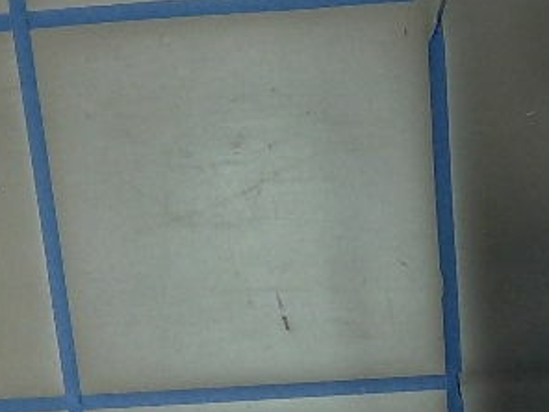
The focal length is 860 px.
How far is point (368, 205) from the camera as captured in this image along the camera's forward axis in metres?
0.507

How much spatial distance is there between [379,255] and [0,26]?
0.256 meters

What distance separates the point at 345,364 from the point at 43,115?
0.767ft

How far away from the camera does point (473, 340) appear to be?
515 millimetres

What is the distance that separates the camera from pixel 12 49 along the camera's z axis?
1.713 feet

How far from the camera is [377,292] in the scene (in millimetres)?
519

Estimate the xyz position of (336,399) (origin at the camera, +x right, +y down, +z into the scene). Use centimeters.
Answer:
(3.9, 12.1, 53.9)

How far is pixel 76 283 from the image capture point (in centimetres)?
54.9

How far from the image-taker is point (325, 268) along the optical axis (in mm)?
521

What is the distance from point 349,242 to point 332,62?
0.353 ft

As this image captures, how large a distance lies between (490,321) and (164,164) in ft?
0.713

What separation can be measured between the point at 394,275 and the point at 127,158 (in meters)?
0.173

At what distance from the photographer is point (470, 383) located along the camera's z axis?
1.712 feet

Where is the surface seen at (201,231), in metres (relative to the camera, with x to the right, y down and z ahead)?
(-0.043, 0.015, 0.528)

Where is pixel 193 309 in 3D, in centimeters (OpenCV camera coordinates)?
(-4.8, 6.3, 54.1)

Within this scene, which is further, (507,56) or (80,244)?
(80,244)

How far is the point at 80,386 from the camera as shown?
0.565 meters

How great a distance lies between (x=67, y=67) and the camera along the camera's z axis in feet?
1.703

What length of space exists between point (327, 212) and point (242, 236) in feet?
0.176

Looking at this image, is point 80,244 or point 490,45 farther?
point 80,244

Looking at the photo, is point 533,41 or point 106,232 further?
point 106,232
